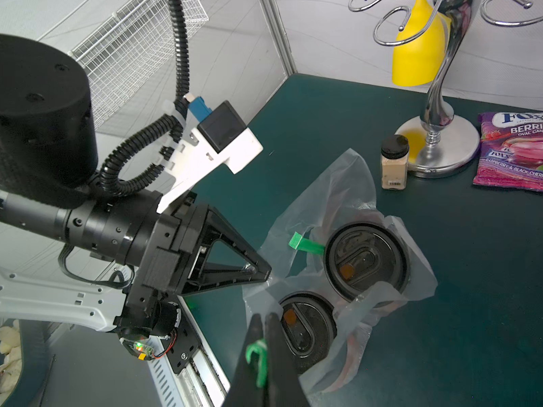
[INFO] lens-to-point at (68, 241) distance: 16 cm.
[INFO] the point at (357, 392) distance to camera: 35 cm.
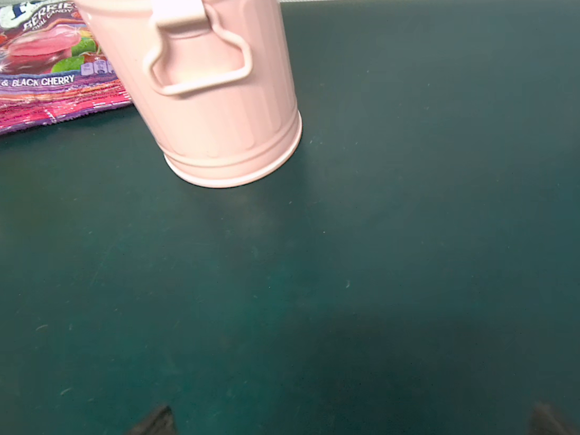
[INFO] lens-to-point at (407, 303) distance: 17 cm.
[INFO] the point at (83, 91) distance to camera: 29 cm.
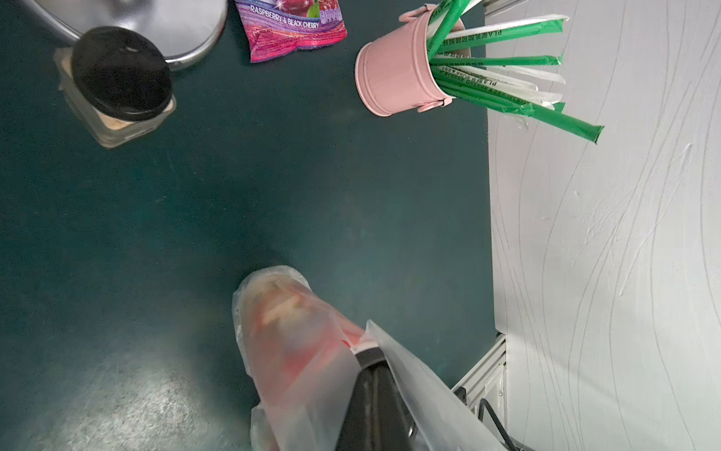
[INFO] lens-to-point at (349, 238) distance: 40 cm.
[INFO] the point at (118, 225) distance to camera: 24 cm.
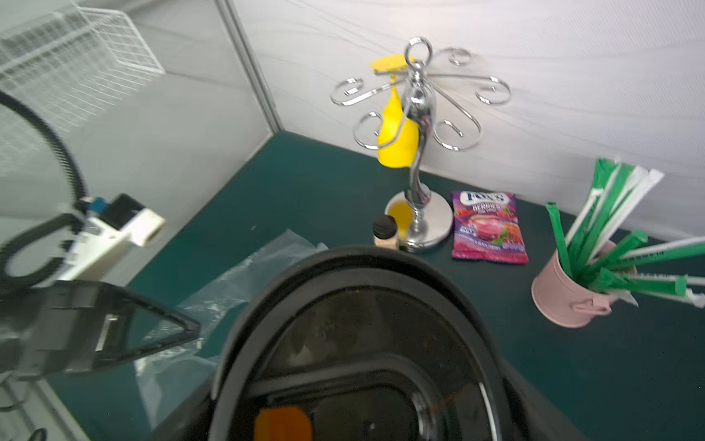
[INFO] lens-to-point at (502, 70) distance: 46 cm.
[INFO] the point at (558, 288) distance to camera: 40 cm.
